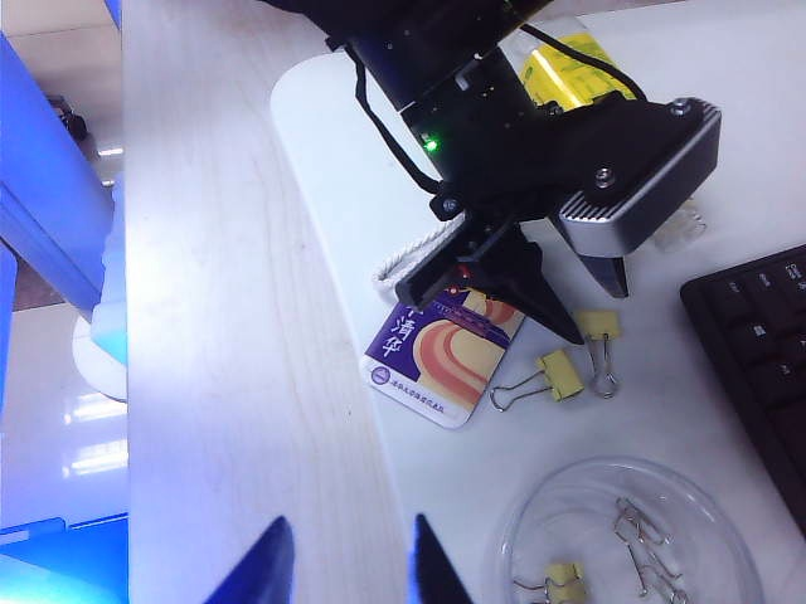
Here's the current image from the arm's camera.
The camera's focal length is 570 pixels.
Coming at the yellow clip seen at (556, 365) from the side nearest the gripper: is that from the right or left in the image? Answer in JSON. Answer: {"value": "left"}
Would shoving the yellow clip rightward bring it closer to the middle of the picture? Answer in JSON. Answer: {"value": "no"}
